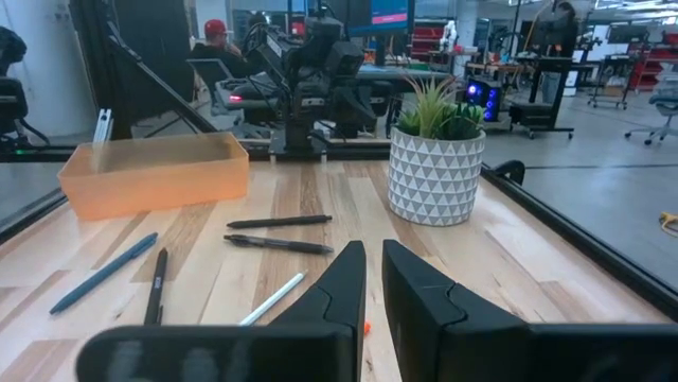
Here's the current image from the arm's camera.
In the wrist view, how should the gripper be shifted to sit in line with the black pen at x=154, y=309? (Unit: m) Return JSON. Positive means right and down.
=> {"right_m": -0.185, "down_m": 0.159}
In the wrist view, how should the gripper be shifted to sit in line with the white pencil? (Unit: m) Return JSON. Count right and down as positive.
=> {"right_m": -0.064, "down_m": 0.161}
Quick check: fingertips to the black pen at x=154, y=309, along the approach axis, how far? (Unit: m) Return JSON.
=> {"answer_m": 0.164}
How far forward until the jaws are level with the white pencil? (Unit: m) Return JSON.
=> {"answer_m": 0.202}
